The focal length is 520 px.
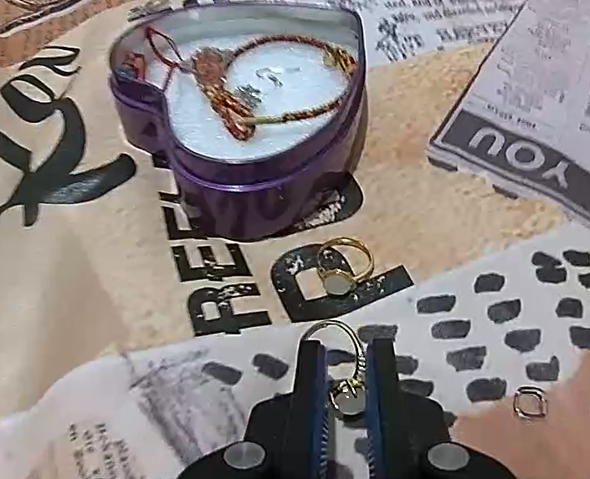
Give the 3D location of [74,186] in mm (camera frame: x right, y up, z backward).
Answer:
(-81, 19, -174)

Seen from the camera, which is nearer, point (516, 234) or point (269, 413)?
point (269, 413)

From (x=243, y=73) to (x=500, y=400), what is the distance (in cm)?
14.3

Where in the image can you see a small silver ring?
[531,405]

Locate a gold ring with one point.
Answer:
[345,363]

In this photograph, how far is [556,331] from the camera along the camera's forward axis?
140 mm

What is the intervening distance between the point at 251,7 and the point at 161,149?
0.238 feet

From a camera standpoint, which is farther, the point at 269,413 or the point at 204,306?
the point at 204,306

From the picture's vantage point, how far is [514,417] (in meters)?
0.126

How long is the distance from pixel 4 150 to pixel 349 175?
0.534 feet

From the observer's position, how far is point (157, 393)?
0.126 meters

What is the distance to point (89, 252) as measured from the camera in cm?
15.7

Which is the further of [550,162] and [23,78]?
[23,78]

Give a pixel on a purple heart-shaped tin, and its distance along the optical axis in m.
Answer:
(265,166), 0.149 m

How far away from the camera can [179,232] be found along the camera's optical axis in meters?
0.164

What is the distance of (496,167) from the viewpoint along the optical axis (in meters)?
0.183

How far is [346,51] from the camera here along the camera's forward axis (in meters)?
0.190

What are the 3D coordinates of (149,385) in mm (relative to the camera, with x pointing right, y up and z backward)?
(-39, -38, -127)

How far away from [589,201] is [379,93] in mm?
98

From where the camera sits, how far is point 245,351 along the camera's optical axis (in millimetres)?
138
